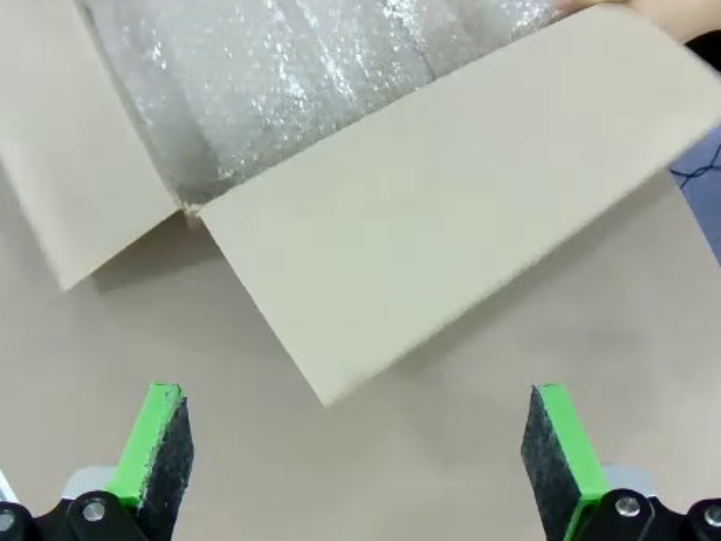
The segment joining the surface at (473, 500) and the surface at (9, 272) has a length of 38.3 cm.
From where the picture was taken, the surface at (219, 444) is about 39.6 cm away.
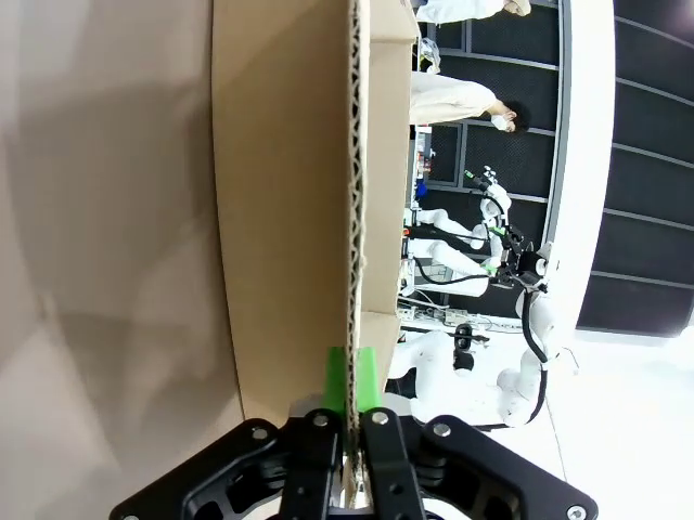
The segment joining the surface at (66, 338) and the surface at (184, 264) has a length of 9.2 cm.
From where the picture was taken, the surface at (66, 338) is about 13.4 cm away.
